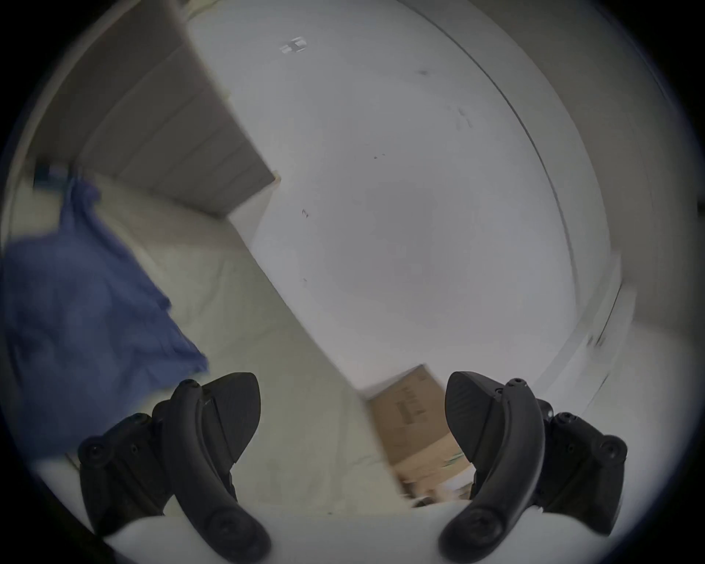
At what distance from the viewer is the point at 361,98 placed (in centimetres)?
105.7

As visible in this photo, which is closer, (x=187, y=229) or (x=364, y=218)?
(x=187, y=229)

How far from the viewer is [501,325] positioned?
4.605ft

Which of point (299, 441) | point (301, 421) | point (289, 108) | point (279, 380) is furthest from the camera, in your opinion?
point (289, 108)

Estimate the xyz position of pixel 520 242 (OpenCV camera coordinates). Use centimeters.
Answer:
(138.0, -33.4, 134.1)

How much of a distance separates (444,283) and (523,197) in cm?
115.2

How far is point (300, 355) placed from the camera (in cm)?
88.0

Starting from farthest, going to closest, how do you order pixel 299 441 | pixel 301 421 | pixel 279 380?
pixel 279 380 > pixel 301 421 > pixel 299 441

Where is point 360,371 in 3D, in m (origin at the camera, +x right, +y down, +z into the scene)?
(0.048, 0.593, 1.314)

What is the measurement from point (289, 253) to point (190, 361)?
0.91 meters

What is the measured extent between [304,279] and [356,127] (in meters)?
1.02

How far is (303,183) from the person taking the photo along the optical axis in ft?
3.64

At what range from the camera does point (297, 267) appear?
1175mm

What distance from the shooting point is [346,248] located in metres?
1.20

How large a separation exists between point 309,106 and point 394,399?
6.590ft

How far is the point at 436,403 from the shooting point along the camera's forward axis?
3.287ft

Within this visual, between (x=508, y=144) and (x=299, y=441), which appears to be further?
(x=508, y=144)

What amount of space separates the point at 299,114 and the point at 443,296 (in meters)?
1.53

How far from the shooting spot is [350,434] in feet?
2.40

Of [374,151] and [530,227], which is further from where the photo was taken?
[530,227]

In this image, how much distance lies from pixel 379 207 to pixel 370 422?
126.5 cm

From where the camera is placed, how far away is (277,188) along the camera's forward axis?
1.09 m

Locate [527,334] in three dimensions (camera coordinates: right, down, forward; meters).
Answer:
(1.622, 0.482, 1.465)
